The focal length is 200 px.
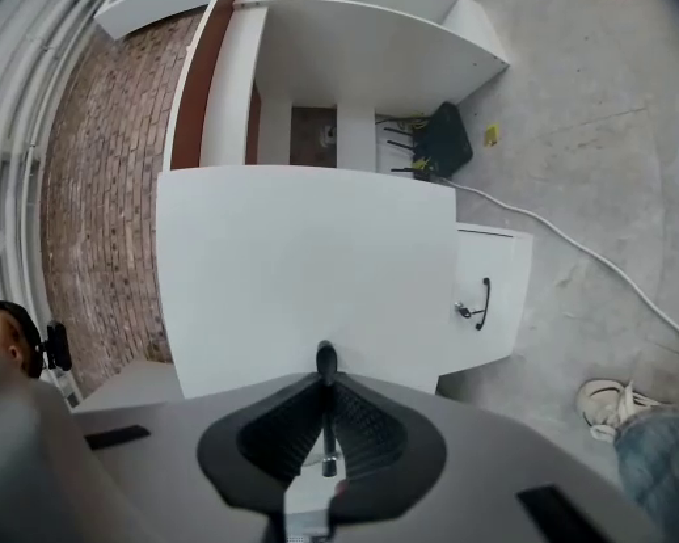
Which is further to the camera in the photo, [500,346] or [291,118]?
[291,118]

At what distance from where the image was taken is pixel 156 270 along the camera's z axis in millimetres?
725

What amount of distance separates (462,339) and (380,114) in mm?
843

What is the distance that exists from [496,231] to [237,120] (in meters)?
0.531

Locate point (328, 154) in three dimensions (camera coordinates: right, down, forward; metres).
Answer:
(-0.043, -0.486, 0.760)

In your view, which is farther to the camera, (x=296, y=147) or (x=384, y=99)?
(x=296, y=147)

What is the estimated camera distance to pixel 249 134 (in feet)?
1.728

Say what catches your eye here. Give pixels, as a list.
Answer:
- handle (325, 374)

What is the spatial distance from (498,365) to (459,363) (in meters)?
0.218

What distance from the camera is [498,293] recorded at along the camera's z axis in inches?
15.25

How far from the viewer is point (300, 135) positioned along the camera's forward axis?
2.379ft

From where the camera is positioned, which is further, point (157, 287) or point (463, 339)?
point (157, 287)

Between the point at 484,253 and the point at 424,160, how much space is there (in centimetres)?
59.8

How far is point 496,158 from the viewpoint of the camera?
1.515 ft

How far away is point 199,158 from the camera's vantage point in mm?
255

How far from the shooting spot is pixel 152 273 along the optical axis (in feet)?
2.368

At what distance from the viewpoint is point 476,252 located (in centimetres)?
35.6

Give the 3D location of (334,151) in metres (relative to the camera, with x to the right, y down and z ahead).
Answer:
(-0.016, -0.499, 0.762)
